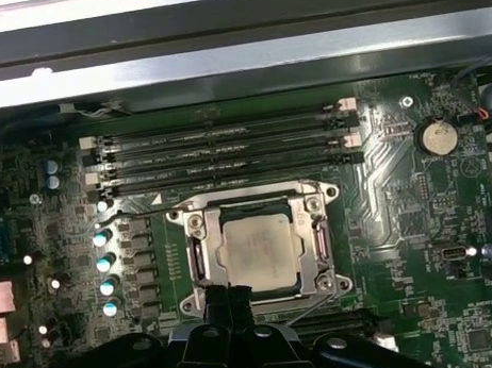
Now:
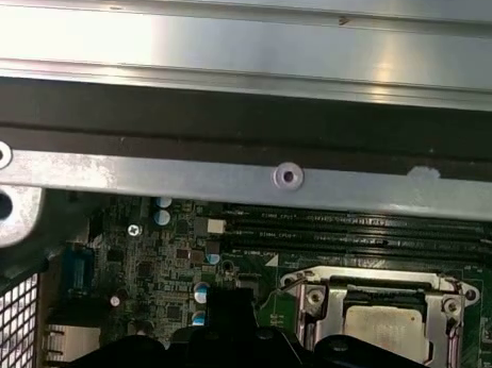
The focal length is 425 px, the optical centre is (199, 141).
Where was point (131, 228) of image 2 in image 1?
[32, 197]
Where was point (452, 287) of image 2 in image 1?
[313, 189]
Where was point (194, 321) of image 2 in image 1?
[99, 262]
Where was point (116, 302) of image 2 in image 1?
[29, 260]
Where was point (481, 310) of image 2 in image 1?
[344, 203]
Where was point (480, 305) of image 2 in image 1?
[342, 199]
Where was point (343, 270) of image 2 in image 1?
[217, 194]
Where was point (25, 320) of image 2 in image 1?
out of view
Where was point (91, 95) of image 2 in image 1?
moved
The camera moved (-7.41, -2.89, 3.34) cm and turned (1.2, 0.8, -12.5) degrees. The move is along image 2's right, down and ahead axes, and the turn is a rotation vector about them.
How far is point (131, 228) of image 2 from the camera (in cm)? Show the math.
Match in image 1: (32, 197)
Lens distortion: small
Without the rotation = (32, 197) rotated by (-1.2, -0.8, 12.5) degrees = (16, 168)
Disparity in x = 16 - 131 = -115 px
Pixels from centre = 16 - 199 = -183 px
Depth = (focal length * move right - pixels from centre * move ahead) / disparity = (425 * (-7.41) - (-183) * 3.34) / (-115) = (-3149.25 - (-611.22)) / (-115) = -2538.03 / (-115) = 22.1 cm
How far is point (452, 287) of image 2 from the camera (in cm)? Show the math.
Match in image 1: (313, 189)
Lens distortion: small
Without the rotation = (313, 189) rotated by (-1.2, -0.8, 12.5) degrees = (293, 221)
Disparity in x = 293 - 452 = -159 px
Pixels from centre = 293 - 199 = 94 px
Depth = (focal length * move right - pixels from centre * move ahead) / disparity = (425 * (-7.41) - 94 * 3.34) / (-159) = (-3149.25 - 313.96) / (-159) = -3463.21 / (-159) = 21.8 cm
